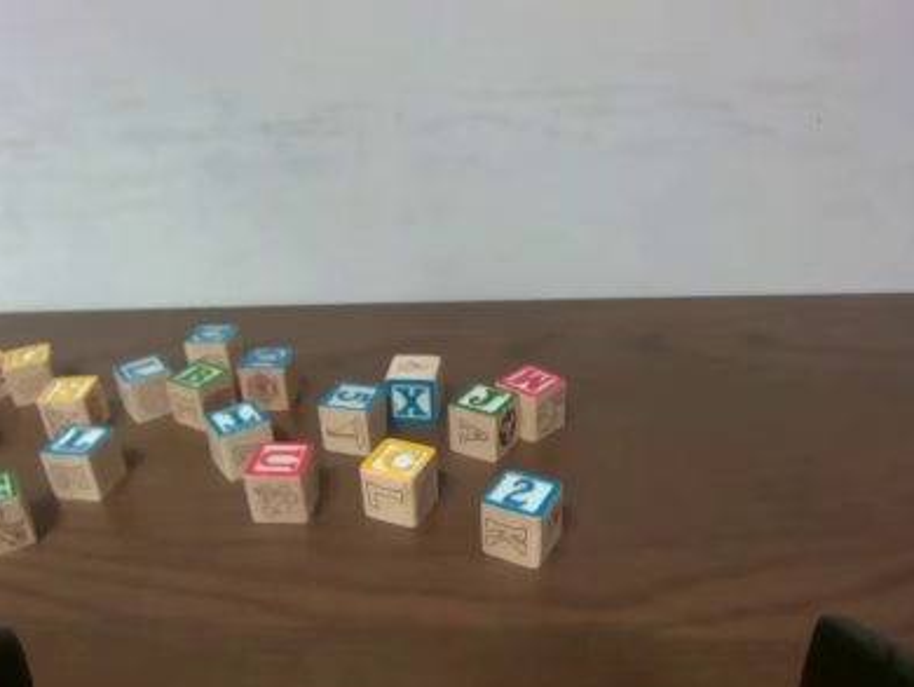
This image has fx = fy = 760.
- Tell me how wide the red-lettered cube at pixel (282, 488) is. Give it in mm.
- Around 35 mm.
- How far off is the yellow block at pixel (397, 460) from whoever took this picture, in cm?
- Around 37.5 cm.
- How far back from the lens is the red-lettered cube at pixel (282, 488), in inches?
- Around 14.8 in.
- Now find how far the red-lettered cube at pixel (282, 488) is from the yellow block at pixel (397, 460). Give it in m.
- Around 0.058 m.
